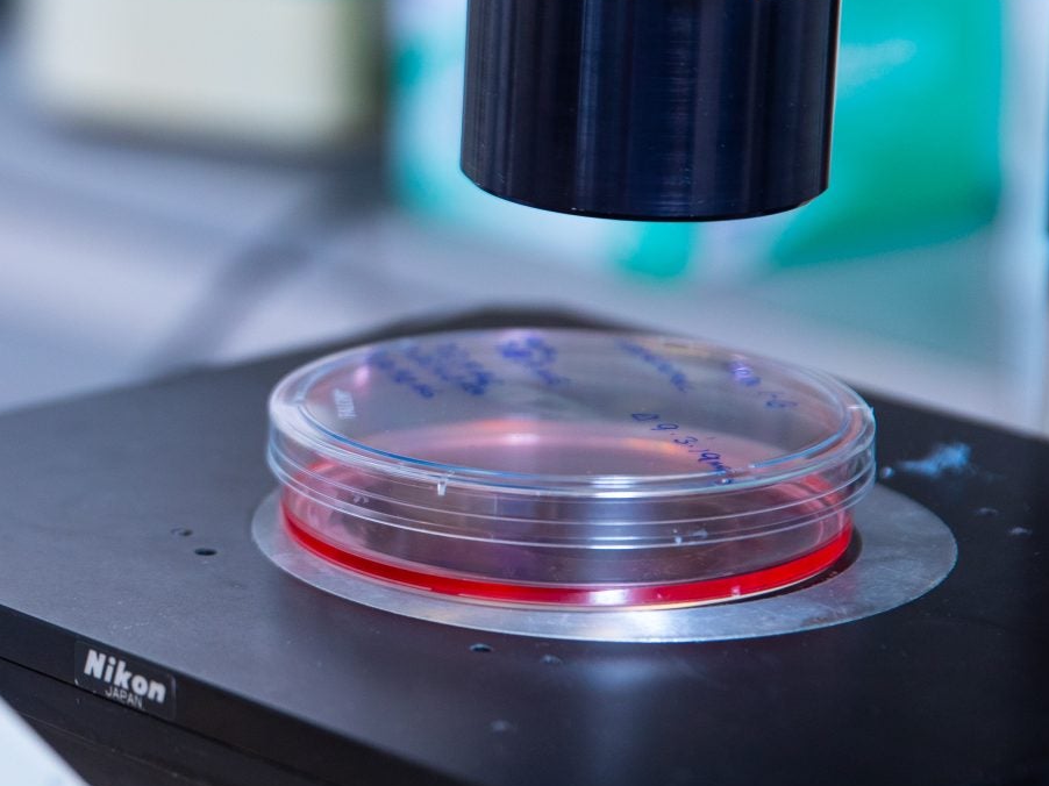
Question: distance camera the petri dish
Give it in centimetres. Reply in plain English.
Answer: The petri dish has a depth from the camera of 82.3 cm.

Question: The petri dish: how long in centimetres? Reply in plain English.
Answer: The overall length of the petri dish works out to 9.9 cm.

